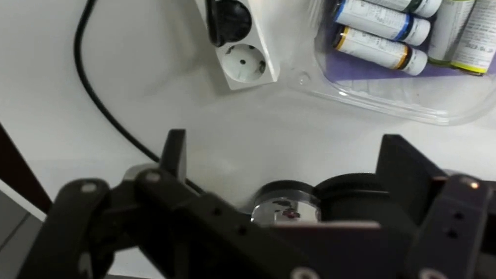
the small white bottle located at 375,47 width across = 0.022 meters
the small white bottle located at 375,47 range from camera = 0.304 meters
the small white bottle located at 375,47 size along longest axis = 0.077 meters
